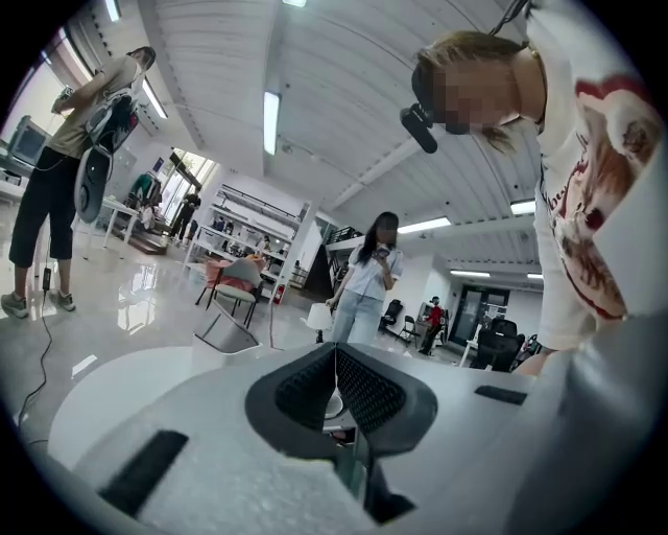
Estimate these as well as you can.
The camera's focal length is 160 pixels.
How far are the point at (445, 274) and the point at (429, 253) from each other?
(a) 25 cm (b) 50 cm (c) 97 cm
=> (c)
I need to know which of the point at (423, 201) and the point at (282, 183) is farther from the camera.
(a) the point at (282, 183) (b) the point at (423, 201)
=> (a)
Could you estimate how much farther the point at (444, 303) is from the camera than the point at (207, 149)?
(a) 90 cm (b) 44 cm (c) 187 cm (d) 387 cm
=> (c)
